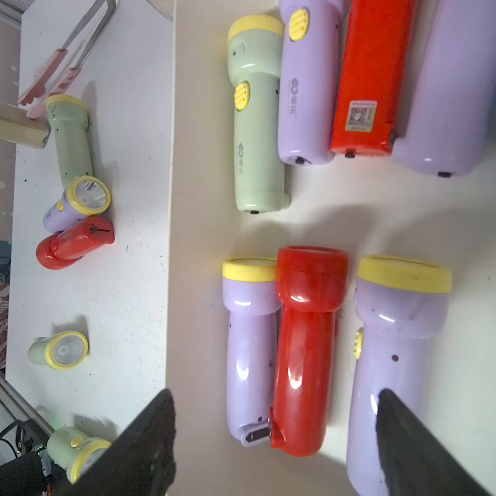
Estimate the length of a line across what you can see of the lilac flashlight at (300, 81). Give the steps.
True span ≈ 3.5 cm
Edge pixels: (280, 81), (336, 82)
Span in the image = √((336 − 280)² + (82 − 81)²) = 56 px
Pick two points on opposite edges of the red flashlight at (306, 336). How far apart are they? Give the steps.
True span ≈ 11.9 cm
Edge pixels: (298, 456), (313, 247)
Span in the image = √((313 − 298)² + (456 − 247)²) = 210 px
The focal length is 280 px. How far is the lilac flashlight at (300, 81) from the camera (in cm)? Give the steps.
Distance from the camera = focal length × true span ÷ span in the image = 280 × 3.5 ÷ 56 = 17.5 cm
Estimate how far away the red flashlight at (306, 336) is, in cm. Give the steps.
Distance from the camera = focal length × true span ÷ span in the image = 280 × 11.9 ÷ 210 = 15.9 cm
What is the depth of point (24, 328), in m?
0.525
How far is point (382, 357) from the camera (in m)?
0.142
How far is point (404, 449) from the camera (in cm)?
7.5
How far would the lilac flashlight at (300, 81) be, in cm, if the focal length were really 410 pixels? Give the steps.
Distance from the camera = focal length × true span ÷ span in the image = 410 × 3.5 ÷ 56 = 25.6 cm
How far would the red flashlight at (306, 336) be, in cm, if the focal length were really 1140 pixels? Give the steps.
Distance from the camera = focal length × true span ÷ span in the image = 1140 × 11.9 ÷ 210 = 64.6 cm
